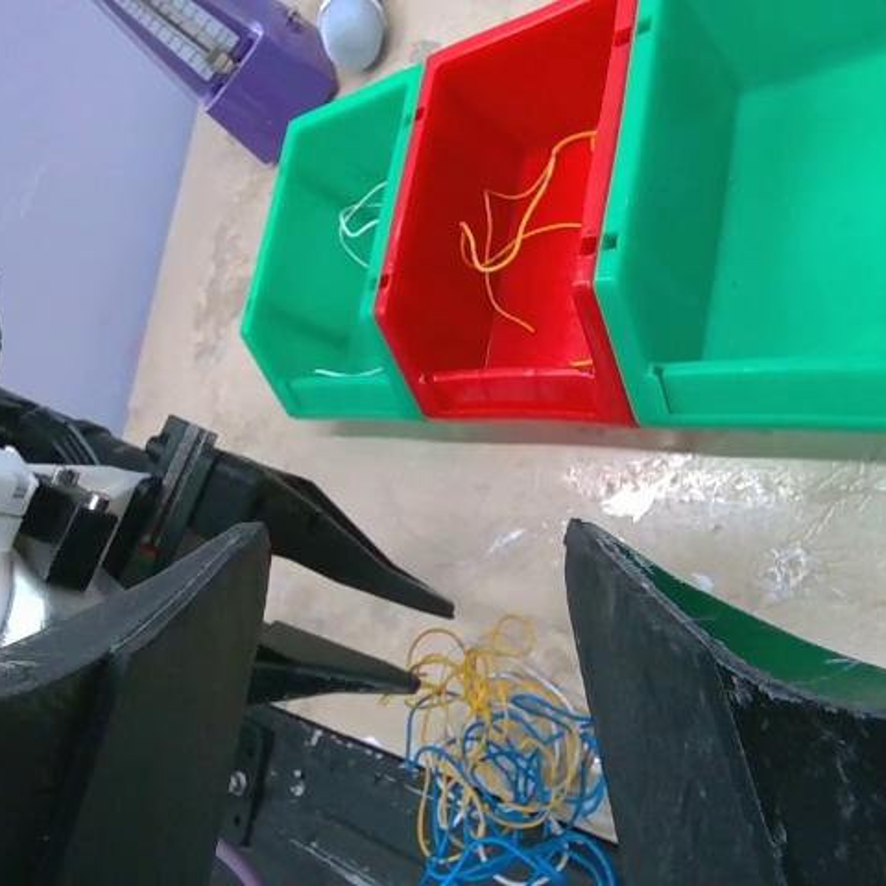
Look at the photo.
In the wrist camera image, does the red plastic bin at pixel (534, 82) need to be moved right or left to be at the adjoining green bin at pixel (312, 333)?
left
To head to the red plastic bin at pixel (534, 82), should the adjoining green bin at pixel (312, 333) move down or up in the image?
up
Would going 0.2 m forward take the gripper's fingertips beyond the adjoining green bin at pixel (312, 333)? Reply YES or NO.
NO
